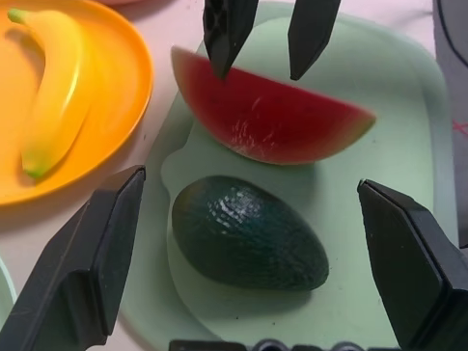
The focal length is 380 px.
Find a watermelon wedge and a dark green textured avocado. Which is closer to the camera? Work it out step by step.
Watermelon wedge: at (273, 121), depth ≈ 21.4 cm
Dark green textured avocado: at (238, 234), depth ≈ 18.9 cm
Comparison: 18.9 < 21.4
Closer to the camera: dark green textured avocado
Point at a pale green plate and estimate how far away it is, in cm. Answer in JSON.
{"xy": [371, 67], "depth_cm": 34.1}
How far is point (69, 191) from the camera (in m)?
0.265
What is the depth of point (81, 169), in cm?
26.3
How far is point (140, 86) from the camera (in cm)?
30.1
